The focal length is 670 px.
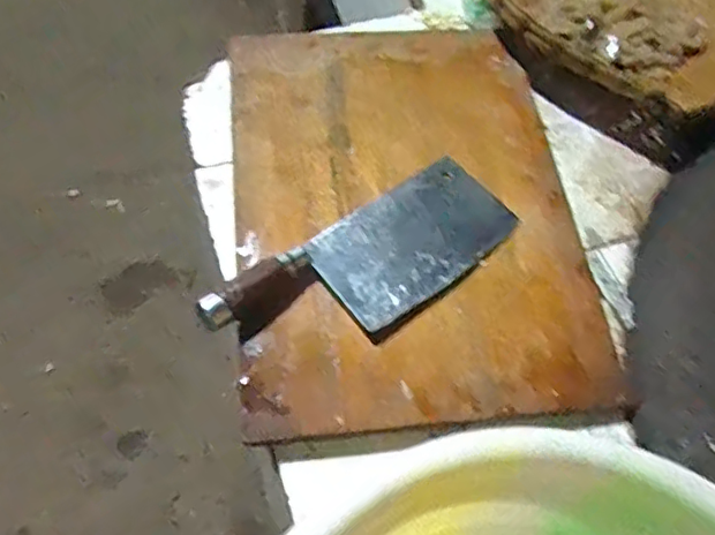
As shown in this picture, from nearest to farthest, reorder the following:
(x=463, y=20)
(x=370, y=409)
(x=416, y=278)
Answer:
1. (x=370, y=409)
2. (x=416, y=278)
3. (x=463, y=20)

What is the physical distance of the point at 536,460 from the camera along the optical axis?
413mm

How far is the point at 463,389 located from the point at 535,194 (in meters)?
0.217

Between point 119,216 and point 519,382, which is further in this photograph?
point 119,216

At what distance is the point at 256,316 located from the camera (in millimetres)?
561

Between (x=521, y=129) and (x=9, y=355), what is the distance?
1.213 meters

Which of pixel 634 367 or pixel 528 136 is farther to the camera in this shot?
pixel 528 136

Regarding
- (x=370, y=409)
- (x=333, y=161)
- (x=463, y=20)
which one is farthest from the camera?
(x=463, y=20)

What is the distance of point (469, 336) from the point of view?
1.874ft

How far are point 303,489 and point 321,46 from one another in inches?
18.17

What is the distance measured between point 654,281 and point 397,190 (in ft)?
0.813

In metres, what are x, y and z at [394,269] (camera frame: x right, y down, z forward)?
(0.033, 0.002, 0.588)

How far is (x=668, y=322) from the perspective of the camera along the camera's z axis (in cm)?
56.8

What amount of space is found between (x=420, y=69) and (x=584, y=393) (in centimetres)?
37.8

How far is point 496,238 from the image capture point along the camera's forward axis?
62.2 cm

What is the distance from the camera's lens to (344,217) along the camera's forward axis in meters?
0.616

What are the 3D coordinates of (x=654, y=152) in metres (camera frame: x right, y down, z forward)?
(0.315, -0.122, 0.709)

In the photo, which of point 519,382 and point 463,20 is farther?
point 463,20

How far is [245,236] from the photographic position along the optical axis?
0.602 metres

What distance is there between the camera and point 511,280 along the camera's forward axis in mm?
604

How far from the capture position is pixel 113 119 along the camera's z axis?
4.954 ft

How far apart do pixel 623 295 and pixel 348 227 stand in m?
0.262

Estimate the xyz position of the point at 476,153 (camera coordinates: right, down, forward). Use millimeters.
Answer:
(118, -113, 663)
